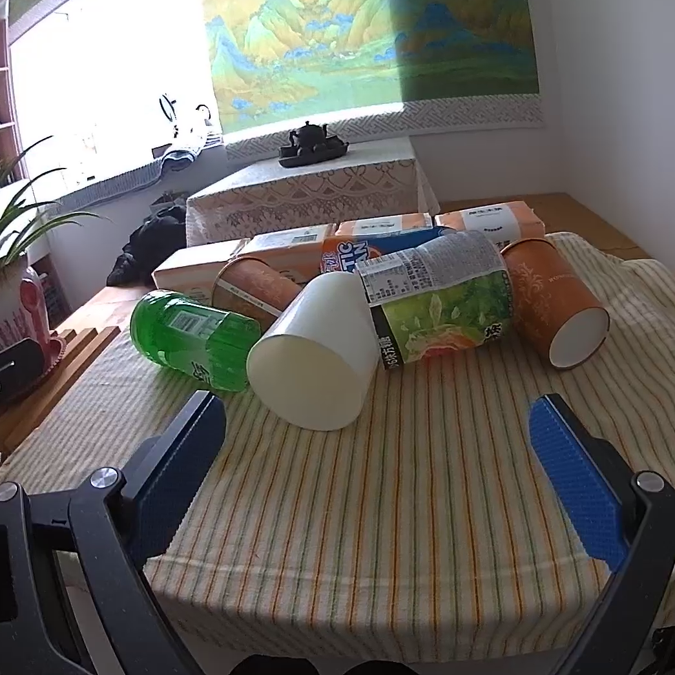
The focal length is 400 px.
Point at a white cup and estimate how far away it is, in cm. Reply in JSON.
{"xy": [311, 367], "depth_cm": 21.9}
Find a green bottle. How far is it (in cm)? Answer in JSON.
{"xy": [192, 338], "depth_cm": 26.5}
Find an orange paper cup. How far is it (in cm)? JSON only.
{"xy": [559, 315], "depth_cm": 23.6}
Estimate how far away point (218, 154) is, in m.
1.731
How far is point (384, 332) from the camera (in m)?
0.250
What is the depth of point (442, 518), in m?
0.173
